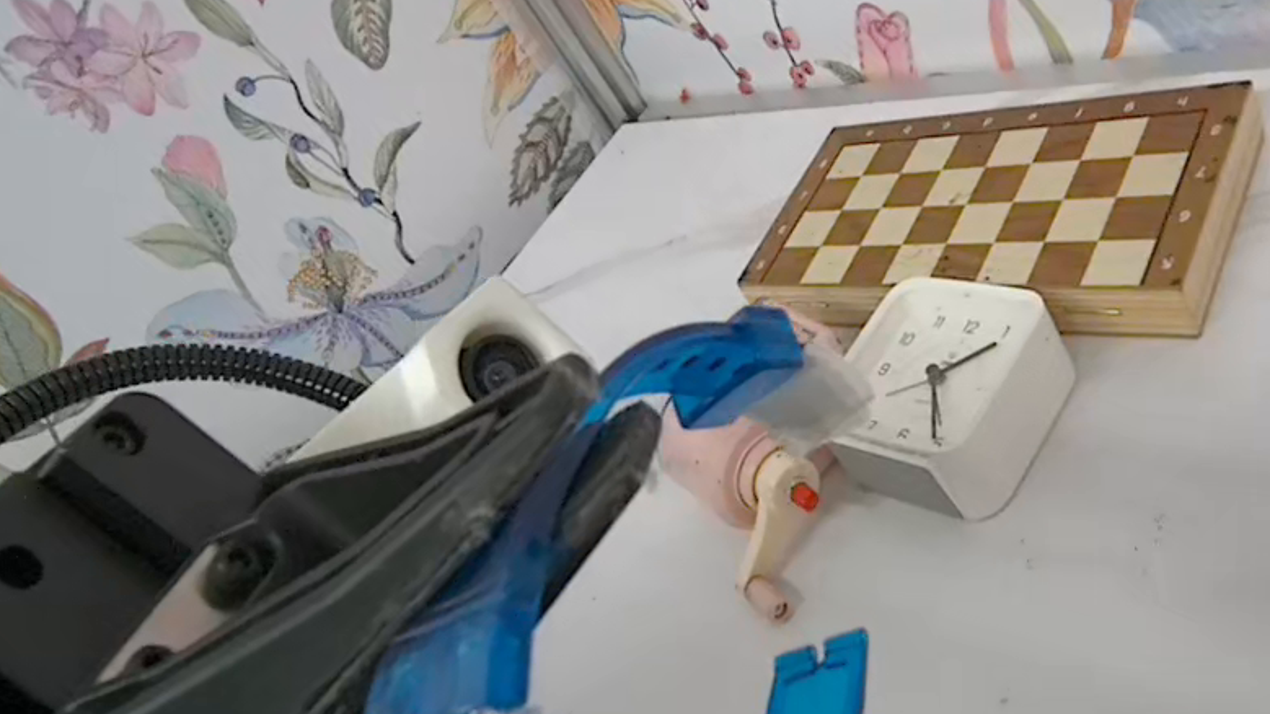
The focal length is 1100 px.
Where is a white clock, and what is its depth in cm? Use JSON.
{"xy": [957, 359], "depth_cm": 45.4}
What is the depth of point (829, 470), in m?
0.494
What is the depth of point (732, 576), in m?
0.487
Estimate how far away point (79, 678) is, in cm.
15.3
